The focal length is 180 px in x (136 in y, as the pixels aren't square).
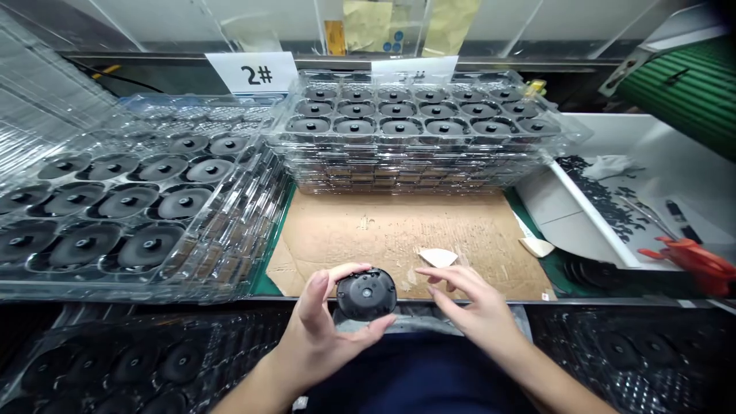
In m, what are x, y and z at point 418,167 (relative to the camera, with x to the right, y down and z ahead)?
(0.100, -0.096, 0.331)

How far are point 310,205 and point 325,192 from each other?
0.172 feet

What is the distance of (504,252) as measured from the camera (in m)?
0.348

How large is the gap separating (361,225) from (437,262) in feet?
0.562

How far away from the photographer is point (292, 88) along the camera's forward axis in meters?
0.351

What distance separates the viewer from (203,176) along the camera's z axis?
0.262m

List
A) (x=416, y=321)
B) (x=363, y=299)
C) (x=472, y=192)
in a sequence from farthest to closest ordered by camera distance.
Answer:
(x=472, y=192) → (x=416, y=321) → (x=363, y=299)

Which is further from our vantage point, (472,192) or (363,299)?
(472,192)

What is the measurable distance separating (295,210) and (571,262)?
1.781 ft

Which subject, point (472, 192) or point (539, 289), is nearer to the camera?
point (539, 289)

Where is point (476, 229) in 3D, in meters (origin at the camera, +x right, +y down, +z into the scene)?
(0.235, 0.064, 0.374)

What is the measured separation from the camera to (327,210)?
0.399 meters

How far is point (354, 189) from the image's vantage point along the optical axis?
408 mm

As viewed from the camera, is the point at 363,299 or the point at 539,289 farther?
the point at 539,289

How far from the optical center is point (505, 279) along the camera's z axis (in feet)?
1.059

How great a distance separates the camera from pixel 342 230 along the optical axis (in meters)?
0.370

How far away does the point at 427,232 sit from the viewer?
0.369 meters

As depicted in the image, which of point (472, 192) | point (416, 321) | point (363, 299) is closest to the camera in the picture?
point (363, 299)

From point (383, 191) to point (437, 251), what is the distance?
0.670ft

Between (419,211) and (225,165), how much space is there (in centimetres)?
37.1

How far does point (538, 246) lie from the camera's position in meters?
0.345

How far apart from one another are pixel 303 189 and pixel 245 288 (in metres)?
0.263

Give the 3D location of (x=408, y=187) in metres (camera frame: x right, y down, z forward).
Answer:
(0.100, -0.057, 0.403)
